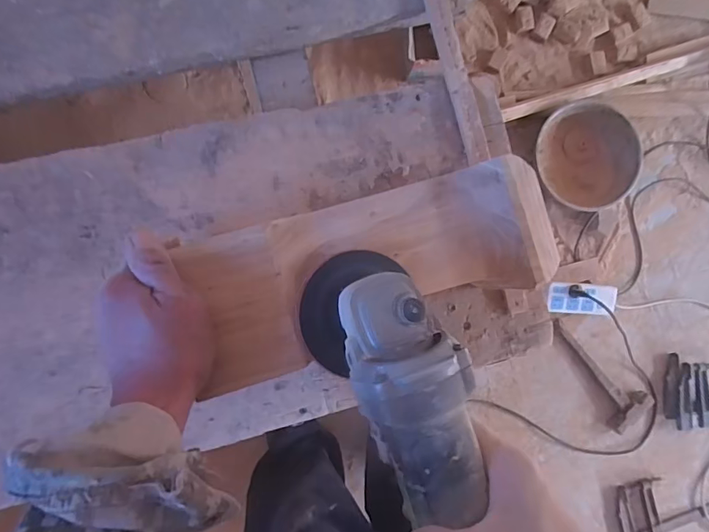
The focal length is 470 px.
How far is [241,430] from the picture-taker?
0.449 m

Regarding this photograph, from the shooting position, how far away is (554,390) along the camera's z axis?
1242 millimetres

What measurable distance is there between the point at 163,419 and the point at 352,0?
42.4cm

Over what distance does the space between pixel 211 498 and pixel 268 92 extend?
1.319 ft

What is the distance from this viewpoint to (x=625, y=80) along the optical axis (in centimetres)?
119.1

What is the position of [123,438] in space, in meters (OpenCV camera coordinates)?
(-0.126, 0.094, 0.254)

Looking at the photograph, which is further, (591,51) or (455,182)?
(591,51)

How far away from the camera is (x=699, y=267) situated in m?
1.293

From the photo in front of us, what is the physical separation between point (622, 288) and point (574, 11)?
74.5cm

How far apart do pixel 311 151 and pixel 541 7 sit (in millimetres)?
1041

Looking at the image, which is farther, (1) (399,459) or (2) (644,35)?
(2) (644,35)

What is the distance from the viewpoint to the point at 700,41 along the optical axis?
4.119 ft

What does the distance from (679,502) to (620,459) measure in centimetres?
21.6

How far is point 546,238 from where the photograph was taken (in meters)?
0.383

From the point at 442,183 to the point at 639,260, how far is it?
1130 mm

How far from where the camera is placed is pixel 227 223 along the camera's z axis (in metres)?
0.453

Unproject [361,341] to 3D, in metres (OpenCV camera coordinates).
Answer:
(0.004, 0.047, 0.289)

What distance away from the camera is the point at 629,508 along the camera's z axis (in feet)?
4.128

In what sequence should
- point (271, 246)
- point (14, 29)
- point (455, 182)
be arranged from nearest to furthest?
point (271, 246) → point (455, 182) → point (14, 29)

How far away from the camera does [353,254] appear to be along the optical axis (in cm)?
35.3

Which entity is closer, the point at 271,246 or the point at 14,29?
the point at 271,246

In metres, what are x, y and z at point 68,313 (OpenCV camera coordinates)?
(-0.263, 0.043, 0.427)

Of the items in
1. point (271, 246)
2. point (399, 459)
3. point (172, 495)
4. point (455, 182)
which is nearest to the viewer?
point (172, 495)
